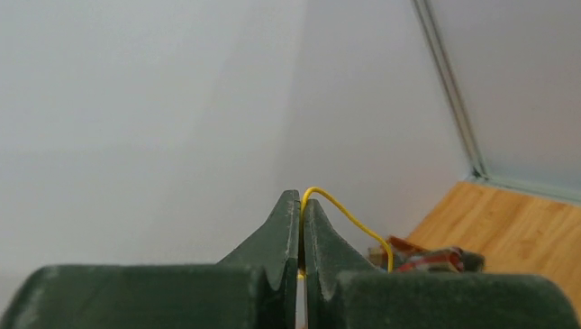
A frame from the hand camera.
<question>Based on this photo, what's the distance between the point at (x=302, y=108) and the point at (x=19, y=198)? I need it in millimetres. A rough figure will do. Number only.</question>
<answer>505</answer>
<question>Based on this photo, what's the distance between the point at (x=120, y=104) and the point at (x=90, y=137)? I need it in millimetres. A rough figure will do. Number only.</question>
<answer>69</answer>
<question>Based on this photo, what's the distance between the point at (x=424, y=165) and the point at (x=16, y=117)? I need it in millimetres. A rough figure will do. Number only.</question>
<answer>872</answer>
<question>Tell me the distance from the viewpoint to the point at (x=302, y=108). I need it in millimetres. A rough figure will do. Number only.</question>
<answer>802</answer>
